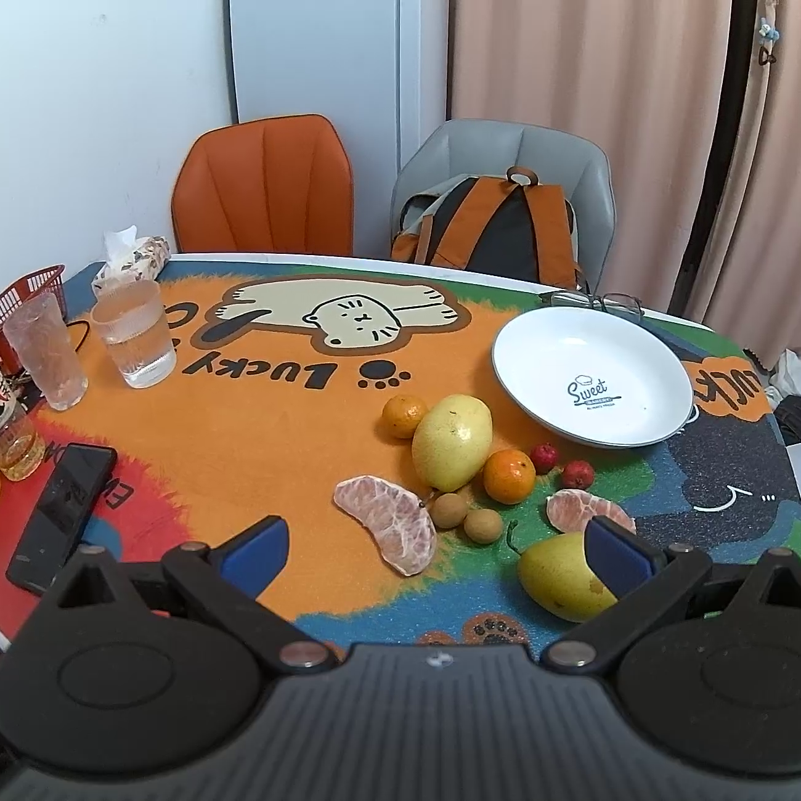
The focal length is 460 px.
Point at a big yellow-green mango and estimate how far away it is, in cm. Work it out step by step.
Position in the image: (452, 442)
Edges: (426, 484), (479, 398)
Size in pixels = √((479 - 426)² + (484 - 398)²) = 101 px
Physical size ≈ 7.7 cm
Depth = focal length · physical size / size in pixels = 460 · 7.7 / 101 = 35.1 cm
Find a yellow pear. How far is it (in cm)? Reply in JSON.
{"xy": [557, 579], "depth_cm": 26.3}
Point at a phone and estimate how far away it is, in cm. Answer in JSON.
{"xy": [64, 508], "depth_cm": 30.9}
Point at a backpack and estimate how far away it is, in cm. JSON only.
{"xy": [492, 228], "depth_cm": 80.0}
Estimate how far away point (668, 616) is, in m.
0.068
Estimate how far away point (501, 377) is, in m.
0.405
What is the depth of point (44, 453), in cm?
36.4
